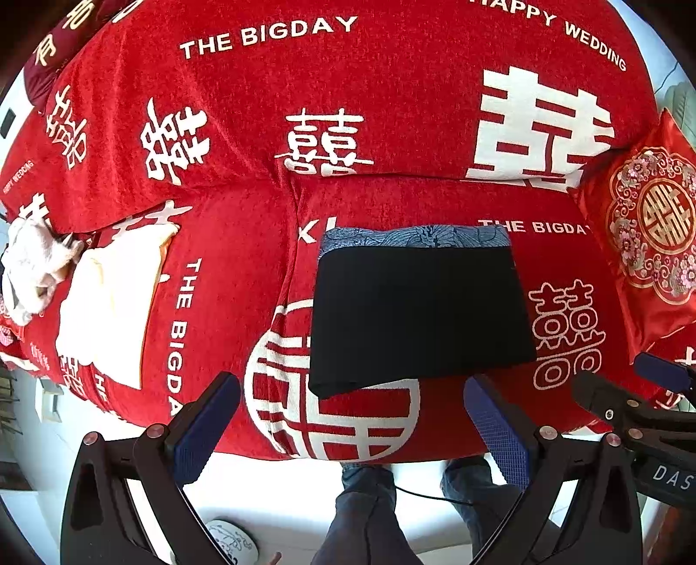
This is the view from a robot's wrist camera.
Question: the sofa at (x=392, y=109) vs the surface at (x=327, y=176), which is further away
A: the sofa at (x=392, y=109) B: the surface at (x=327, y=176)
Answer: B

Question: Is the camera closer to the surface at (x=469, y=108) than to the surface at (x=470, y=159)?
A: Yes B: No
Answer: A

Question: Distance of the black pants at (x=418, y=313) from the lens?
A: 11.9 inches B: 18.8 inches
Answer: A

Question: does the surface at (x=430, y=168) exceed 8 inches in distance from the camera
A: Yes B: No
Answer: A

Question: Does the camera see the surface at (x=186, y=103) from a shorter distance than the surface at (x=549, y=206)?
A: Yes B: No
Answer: A

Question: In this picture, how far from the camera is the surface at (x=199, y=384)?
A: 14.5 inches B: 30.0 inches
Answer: A

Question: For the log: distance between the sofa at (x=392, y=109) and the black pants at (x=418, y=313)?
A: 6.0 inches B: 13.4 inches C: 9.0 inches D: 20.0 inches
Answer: B

